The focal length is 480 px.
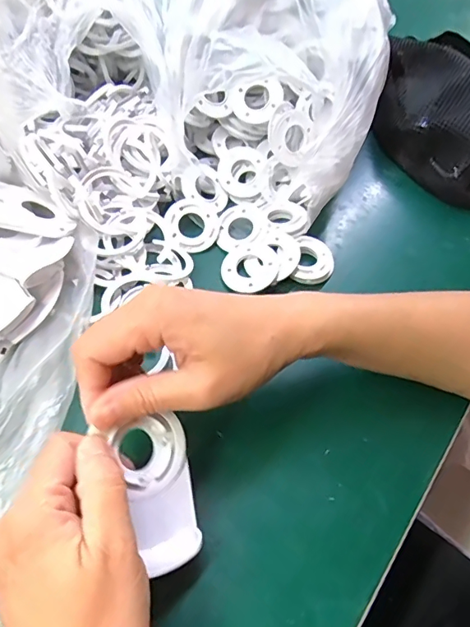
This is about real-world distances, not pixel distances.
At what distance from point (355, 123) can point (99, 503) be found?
1.108ft

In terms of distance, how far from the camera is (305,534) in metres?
0.278

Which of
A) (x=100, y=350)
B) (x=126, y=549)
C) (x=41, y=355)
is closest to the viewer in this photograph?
(x=126, y=549)

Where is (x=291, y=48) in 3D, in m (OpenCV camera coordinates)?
(0.046, -0.218, 0.393)

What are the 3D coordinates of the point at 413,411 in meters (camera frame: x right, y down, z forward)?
(0.121, 0.066, 0.324)

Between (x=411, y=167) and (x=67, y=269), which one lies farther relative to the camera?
(x=411, y=167)

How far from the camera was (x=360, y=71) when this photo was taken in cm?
38.9

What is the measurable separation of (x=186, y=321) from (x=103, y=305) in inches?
5.10

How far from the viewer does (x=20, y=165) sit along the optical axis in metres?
0.341

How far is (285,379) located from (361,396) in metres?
0.053

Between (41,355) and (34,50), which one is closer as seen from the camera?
(41,355)

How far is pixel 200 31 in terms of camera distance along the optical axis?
37.2 centimetres

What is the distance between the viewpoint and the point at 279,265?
14.66 inches

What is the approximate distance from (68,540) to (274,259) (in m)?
0.243

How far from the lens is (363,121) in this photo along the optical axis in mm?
392

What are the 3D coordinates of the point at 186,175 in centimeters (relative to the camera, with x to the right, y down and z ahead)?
(-4.0, -11.4, 39.5)

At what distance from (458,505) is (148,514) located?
3.313 ft

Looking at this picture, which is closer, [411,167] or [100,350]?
[100,350]

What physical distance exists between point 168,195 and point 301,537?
27.6 centimetres

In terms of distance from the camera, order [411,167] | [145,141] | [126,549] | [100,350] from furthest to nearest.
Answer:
[411,167] > [145,141] > [100,350] > [126,549]

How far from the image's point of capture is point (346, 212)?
1.442ft

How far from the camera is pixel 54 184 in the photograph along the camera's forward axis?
1.144 ft

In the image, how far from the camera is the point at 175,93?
38.3 centimetres
